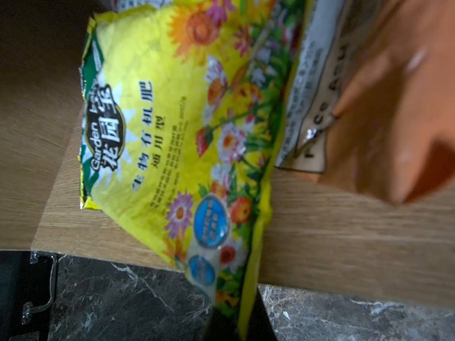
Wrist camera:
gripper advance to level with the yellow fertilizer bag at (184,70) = 0.9 inches.
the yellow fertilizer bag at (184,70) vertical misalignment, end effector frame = Up 3.5 inches.
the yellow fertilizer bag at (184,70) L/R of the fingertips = Left.
